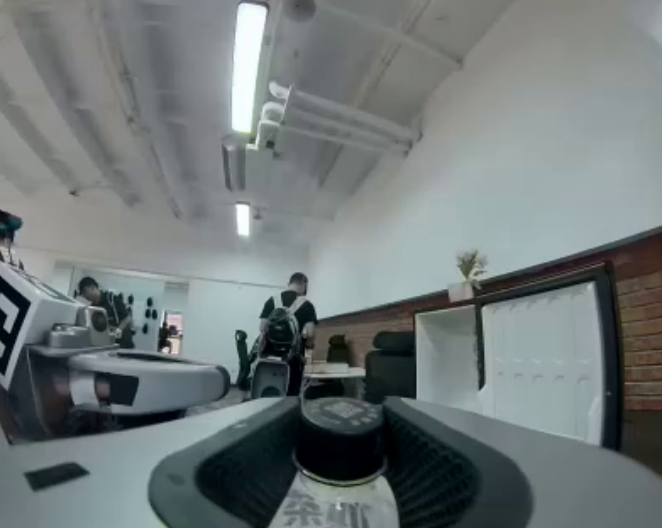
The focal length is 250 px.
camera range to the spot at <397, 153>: 2.327m
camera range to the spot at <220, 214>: 5.232m
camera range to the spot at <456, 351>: 1.094m
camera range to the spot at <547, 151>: 0.958m
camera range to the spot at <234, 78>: 1.667m
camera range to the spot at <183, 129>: 2.952m
